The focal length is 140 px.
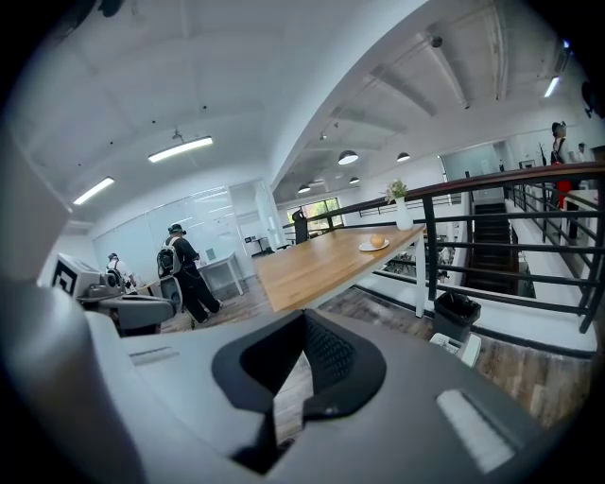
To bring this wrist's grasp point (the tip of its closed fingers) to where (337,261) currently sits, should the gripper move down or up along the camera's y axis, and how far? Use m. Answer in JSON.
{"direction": "down", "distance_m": 0.055}

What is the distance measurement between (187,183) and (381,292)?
180.64 inches

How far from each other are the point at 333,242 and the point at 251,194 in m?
4.012

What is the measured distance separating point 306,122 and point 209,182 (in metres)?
2.965

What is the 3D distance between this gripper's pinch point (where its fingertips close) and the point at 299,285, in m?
0.469

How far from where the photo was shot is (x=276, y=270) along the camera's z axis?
0.831 metres

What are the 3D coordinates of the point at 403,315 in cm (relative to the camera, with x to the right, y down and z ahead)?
(87.5, 66.4, 101.2)

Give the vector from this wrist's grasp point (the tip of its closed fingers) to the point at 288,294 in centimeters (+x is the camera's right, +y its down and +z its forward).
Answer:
(-4.7, 15.2, 40.3)

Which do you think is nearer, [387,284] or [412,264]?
[412,264]

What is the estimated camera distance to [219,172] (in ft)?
10.644

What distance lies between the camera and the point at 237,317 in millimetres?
1859

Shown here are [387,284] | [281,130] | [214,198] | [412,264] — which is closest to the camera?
[412,264]

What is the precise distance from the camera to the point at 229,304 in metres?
2.342

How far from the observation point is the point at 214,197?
326.4 cm

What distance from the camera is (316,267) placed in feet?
2.269

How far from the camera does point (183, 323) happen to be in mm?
1851

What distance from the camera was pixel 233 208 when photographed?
344.6cm

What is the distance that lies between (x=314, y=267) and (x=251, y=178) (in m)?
3.668

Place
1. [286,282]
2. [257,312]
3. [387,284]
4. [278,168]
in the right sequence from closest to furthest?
[286,282], [387,284], [257,312], [278,168]

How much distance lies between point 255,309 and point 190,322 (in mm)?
1288

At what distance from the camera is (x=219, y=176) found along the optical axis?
128.15 inches

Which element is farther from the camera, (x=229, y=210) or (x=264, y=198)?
(x=264, y=198)

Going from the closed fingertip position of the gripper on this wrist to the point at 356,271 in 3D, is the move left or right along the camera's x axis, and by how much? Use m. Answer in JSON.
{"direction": "right", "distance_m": 0.222}

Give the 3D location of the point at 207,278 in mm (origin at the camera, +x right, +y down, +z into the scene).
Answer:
(-2472, 1005, 3215)

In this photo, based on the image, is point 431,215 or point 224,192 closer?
point 431,215

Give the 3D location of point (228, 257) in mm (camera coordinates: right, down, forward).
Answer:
(-1420, 342, 2509)

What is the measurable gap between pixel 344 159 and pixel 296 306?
375.8 centimetres
